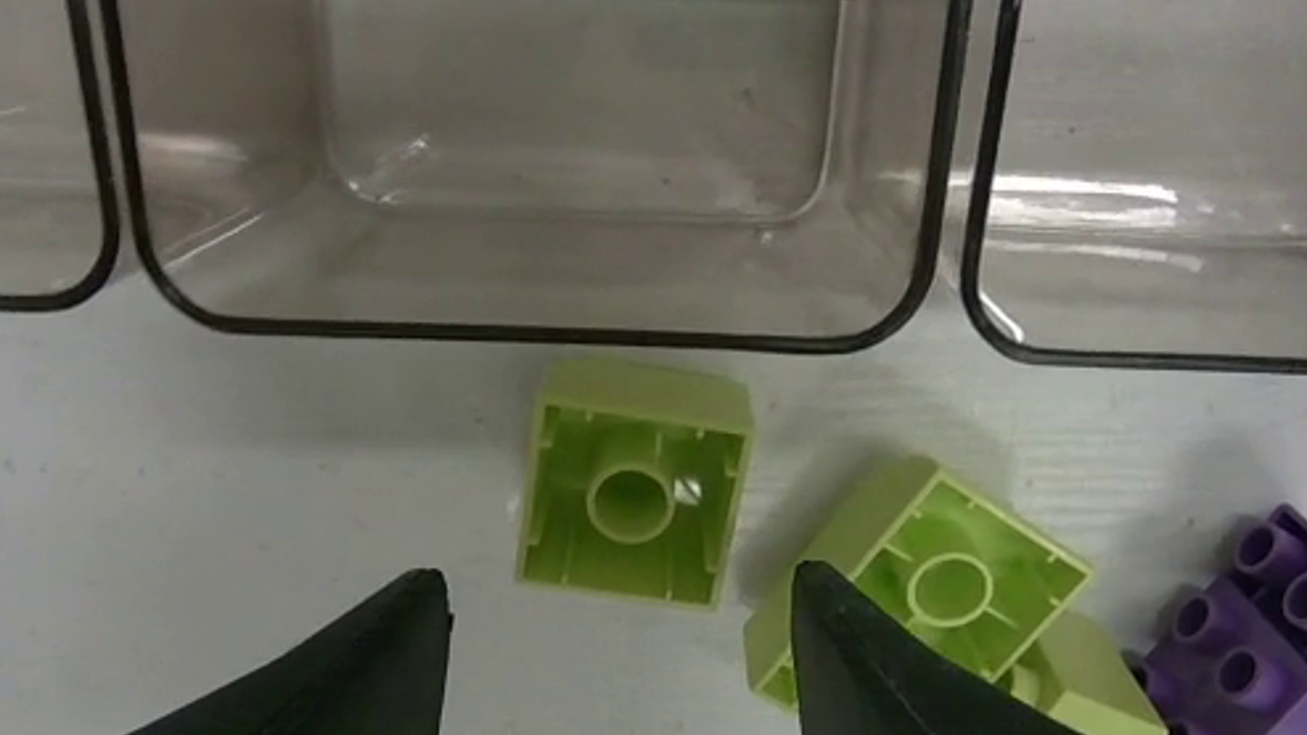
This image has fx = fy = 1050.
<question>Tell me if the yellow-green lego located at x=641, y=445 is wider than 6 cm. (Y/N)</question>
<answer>N</answer>
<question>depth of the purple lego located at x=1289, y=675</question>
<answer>It's 16 cm away.</answer>
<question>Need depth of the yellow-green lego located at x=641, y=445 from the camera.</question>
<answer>It's about 15 cm away.</answer>
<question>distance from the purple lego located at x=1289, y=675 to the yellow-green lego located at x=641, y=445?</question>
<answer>Looks like 11 cm.</answer>
